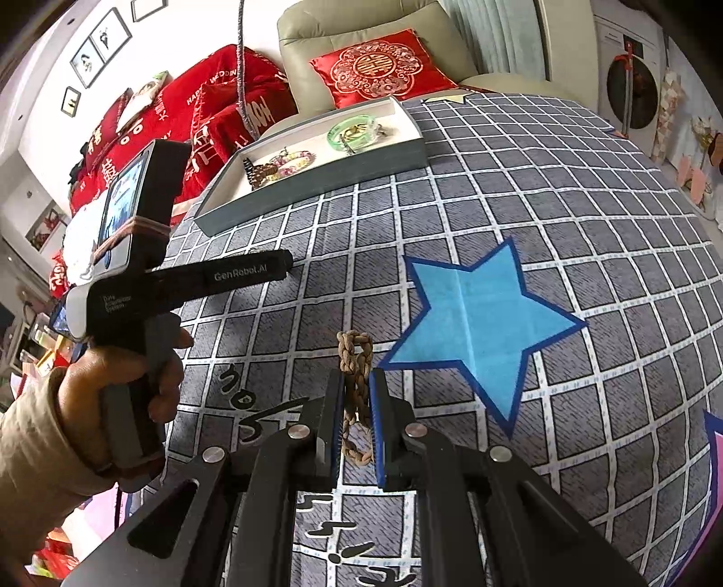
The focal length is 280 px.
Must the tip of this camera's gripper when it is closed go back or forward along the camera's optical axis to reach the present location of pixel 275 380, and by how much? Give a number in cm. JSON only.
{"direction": "forward", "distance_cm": 5.1}

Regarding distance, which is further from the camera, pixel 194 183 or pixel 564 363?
pixel 194 183

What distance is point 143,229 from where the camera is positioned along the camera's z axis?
0.108 m

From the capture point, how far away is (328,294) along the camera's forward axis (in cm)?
20.7

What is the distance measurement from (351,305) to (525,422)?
136mm

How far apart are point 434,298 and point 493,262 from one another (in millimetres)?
53

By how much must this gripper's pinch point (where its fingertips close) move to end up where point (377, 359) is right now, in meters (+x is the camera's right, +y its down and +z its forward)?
(0.013, -0.006, 0.038)

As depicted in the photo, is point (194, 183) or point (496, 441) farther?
point (194, 183)

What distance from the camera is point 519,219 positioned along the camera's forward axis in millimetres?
189

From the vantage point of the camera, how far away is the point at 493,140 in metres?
0.263

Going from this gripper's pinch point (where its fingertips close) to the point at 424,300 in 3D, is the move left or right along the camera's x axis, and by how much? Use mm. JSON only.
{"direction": "right", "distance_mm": 45}

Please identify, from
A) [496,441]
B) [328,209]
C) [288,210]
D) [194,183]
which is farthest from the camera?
[194,183]

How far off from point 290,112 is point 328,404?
151.6 cm

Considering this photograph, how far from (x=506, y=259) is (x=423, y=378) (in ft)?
0.341

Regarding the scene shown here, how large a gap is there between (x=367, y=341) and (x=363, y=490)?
0.270 ft

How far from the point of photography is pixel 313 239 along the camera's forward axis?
24.6 cm

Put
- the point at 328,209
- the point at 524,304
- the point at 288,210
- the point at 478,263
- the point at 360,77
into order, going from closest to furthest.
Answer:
the point at 524,304 < the point at 478,263 < the point at 328,209 < the point at 288,210 < the point at 360,77

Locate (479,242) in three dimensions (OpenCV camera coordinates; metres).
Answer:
(0.094, -0.050, 0.190)

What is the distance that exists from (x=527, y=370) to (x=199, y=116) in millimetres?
1292

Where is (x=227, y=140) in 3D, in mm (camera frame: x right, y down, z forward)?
(-440, -588, 769)

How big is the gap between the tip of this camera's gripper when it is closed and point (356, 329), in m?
0.059

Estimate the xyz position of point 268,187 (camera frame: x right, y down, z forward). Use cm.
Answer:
(-9.3, -13.3, 27.4)

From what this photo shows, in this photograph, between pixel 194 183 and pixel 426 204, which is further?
pixel 194 183

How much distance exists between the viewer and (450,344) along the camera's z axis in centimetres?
15.8

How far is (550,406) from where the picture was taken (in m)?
0.117

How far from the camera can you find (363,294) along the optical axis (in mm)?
197

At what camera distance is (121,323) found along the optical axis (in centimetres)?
9.6
